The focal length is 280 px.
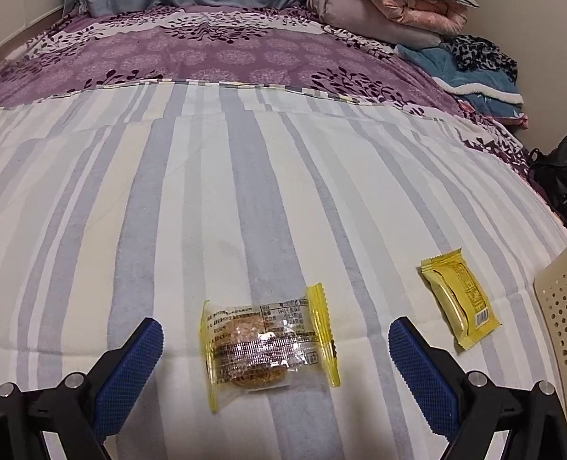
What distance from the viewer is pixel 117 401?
6.3 centimetres

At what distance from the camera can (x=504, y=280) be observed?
0.686ft

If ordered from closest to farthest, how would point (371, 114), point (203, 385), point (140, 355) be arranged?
point (140, 355) < point (203, 385) < point (371, 114)

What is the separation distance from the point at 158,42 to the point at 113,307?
0.74 m

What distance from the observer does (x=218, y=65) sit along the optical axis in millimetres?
532

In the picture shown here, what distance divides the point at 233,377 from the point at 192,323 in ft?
0.14

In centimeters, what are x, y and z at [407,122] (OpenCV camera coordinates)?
(26.5, -23.1, 53.0)

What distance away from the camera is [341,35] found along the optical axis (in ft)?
2.90

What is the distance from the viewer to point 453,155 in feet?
1.22

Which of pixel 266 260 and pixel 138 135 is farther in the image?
pixel 138 135

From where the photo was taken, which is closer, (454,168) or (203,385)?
(203,385)

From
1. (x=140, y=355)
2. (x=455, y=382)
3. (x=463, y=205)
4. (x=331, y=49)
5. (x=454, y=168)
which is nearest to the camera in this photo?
(x=455, y=382)

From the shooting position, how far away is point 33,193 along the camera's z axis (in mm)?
181

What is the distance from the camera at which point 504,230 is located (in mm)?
263

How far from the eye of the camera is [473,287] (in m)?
0.18

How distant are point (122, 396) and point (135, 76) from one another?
0.60 m

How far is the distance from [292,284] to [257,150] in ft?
0.47

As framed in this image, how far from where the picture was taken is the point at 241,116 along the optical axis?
0.30m

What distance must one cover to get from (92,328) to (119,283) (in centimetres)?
3.4

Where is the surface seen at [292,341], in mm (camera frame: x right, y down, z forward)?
(4, 53, 126)

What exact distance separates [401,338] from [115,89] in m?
0.56

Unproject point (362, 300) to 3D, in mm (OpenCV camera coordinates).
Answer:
(51, 45, 174)

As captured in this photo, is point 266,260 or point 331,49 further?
point 331,49
